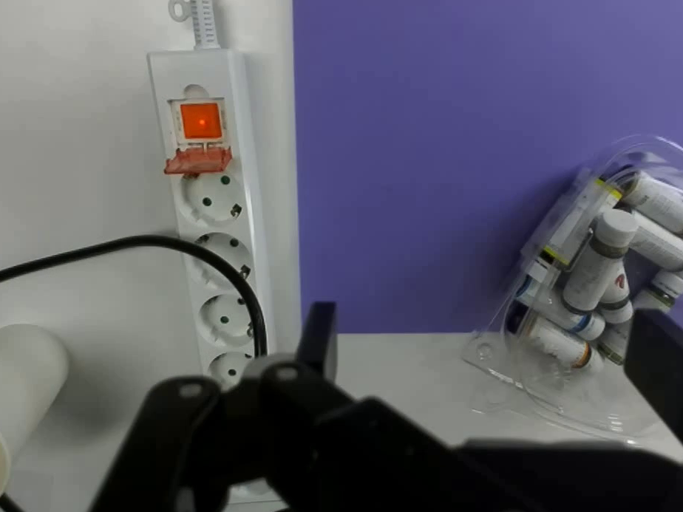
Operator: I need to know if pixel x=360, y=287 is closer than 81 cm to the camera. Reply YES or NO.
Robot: YES.
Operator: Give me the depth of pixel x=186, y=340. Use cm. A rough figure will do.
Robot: 42
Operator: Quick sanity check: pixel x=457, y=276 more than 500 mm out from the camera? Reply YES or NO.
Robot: NO.
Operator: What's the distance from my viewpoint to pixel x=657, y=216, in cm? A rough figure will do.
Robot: 36
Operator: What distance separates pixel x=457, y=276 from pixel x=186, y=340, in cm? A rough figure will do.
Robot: 21
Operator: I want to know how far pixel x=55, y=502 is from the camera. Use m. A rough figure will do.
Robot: 0.46
